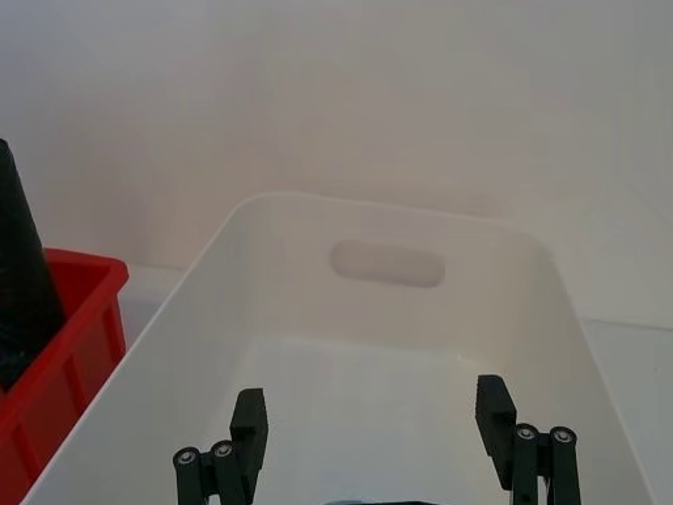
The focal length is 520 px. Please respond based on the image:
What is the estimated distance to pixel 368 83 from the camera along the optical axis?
13.83 inches

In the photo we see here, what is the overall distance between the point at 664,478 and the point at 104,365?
358 mm

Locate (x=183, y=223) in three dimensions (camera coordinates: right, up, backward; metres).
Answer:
(-0.127, 0.025, -0.436)

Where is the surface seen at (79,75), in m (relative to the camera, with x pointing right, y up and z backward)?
(-0.187, 0.130, -0.378)

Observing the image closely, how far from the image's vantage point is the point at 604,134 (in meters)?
0.346

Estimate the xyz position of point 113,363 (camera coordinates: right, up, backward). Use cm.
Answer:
(-14.9, -7.4, -35.4)

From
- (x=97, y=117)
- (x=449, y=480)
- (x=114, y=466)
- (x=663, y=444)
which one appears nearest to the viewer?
(x=114, y=466)

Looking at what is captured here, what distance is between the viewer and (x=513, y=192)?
1.244 ft

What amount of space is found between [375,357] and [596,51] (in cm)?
25.2

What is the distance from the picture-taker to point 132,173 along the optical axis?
16.40 inches

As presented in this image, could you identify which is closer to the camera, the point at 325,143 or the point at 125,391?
the point at 125,391

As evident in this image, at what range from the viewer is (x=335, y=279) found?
35.6cm

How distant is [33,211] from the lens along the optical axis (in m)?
0.451

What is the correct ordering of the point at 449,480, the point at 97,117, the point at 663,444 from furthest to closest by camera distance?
1. the point at 97,117
2. the point at 663,444
3. the point at 449,480

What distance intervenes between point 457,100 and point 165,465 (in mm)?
282

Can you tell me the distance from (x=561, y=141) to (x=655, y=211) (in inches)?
3.70

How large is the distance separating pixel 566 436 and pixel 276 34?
0.988 feet

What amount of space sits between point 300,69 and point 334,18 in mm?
41

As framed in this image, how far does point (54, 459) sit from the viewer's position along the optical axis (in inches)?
6.61

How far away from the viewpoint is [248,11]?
0.337 meters

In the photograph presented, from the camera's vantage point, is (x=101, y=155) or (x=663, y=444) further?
(x=101, y=155)

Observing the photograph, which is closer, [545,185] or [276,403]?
[276,403]

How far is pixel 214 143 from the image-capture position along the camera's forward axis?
39.2cm
